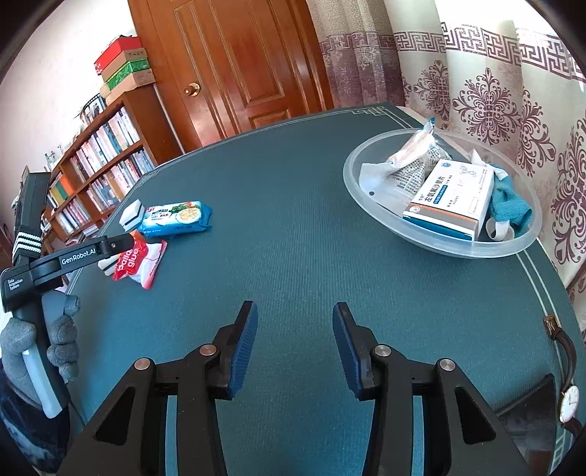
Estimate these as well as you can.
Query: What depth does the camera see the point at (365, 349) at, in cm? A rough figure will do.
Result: ~8 centimetres
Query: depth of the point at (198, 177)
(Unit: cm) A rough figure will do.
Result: ~40 centimetres
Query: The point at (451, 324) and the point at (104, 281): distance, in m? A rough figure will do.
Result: ~0.45 metres
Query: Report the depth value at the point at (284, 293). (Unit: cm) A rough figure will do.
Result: ~18 centimetres
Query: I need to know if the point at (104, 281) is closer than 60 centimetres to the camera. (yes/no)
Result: yes
